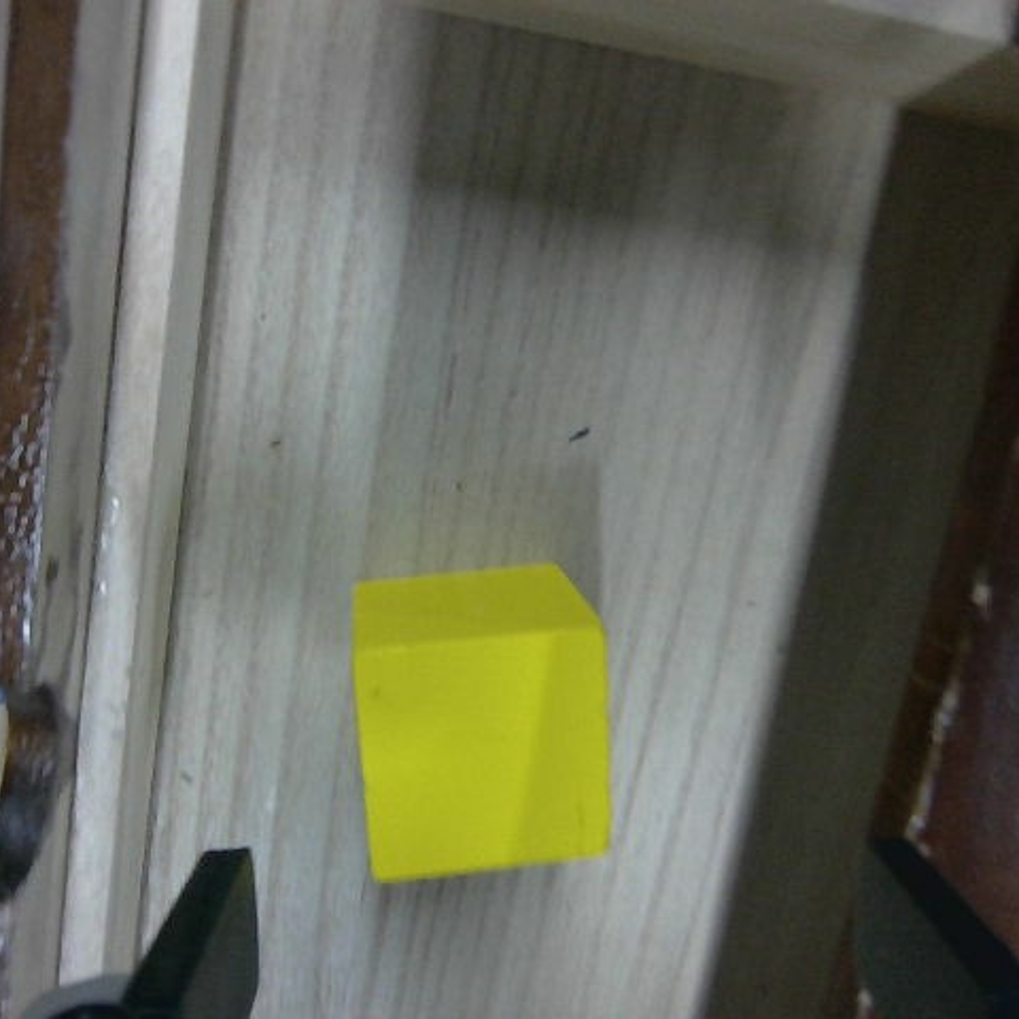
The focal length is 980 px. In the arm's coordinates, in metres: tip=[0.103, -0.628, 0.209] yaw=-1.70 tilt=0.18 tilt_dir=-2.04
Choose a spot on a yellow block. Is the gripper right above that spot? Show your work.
Yellow block: pixel (478, 667)
Spot straight below the gripper: (506, 773)
Error right in the image ~ -0.005 m
Error up in the image ~ 0.023 m
Image right, in the arm's axes = (cos(yaw), sin(yaw)) = (cos(-1.70), sin(-1.70)) = (-0.129, -0.992)
Image up, in the arm's axes = (-sin(yaw), cos(yaw)) = (0.992, -0.129)
Move = error right * image right + error up * image up = -0.005 * (-0.129, -0.992) + 0.023 * (0.992, -0.129) = (0.023, 0.002) m
New position = tip + move = (0.103, -0.628) + (0.023, 0.002) = (0.126, -0.626) m
Distance to move = sqrt(0.023**2 + 0.002**2) = 0.023 m
Lined up (within 0.02 m)? 0.023 >= 0.02, so no
